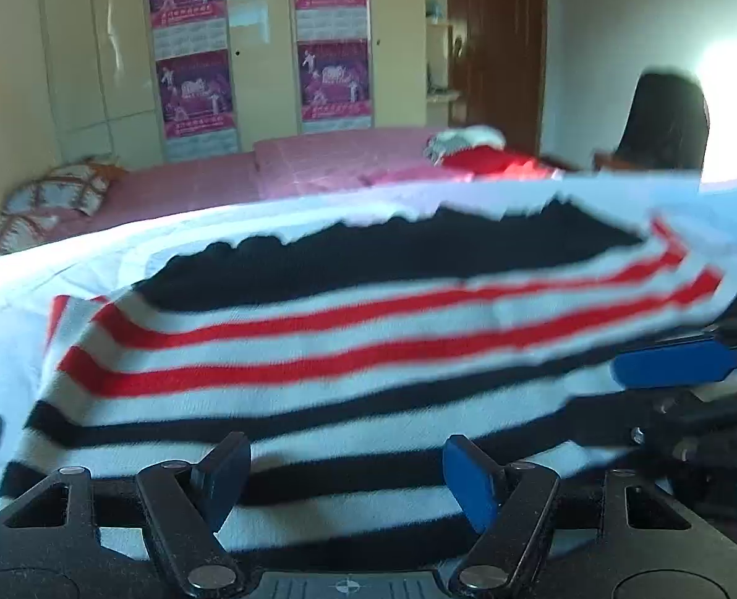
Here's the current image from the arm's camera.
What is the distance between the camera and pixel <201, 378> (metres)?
It's about 0.20 m away.

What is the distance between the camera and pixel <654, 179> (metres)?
It's about 0.55 m away.

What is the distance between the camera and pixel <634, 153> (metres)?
It's about 2.30 m away.

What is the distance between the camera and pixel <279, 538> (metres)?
It's about 0.14 m away.

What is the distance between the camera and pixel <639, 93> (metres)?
It's about 2.24 m away.

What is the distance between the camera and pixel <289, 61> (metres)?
It's about 2.22 m away.

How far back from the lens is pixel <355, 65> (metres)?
It's roughly 2.34 m from the lens.

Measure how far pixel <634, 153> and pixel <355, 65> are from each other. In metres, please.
The distance is about 1.66 m.

